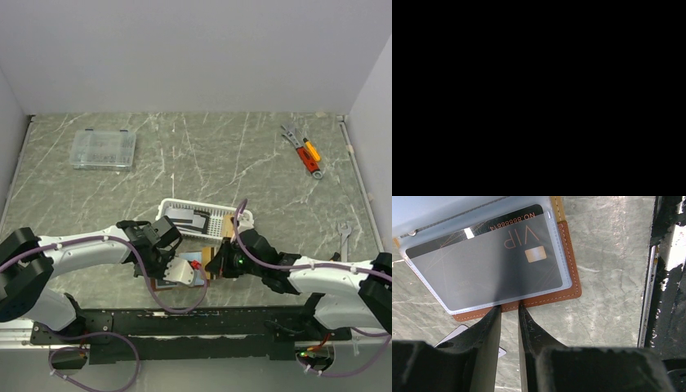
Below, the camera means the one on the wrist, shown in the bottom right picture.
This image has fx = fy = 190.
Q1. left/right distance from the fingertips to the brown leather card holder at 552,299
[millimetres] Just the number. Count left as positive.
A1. -31

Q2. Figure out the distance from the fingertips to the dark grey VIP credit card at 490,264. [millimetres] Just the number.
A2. 47

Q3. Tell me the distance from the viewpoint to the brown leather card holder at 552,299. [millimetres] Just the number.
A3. 138

